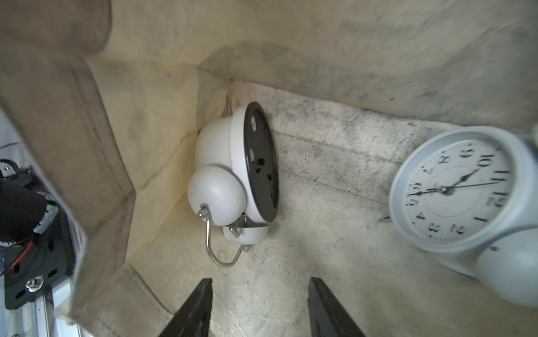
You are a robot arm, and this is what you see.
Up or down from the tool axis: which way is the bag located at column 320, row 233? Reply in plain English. In the tool frame, the vertical direction toward the bag located at column 320, row 233 is down.
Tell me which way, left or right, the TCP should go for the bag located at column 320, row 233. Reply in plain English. The side of the gripper that the bag located at column 320, row 233 is on is the right.
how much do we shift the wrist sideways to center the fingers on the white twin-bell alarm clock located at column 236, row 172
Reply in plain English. The lateral shift required before the jaws line up with the white twin-bell alarm clock located at column 236, row 172 is 2.3 cm to the left.
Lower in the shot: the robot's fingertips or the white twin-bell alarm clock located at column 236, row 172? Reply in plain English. The robot's fingertips are lower in the shot.
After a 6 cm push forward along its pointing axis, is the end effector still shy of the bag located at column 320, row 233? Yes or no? Yes.
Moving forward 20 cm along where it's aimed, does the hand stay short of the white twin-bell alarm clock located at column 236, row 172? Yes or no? No.
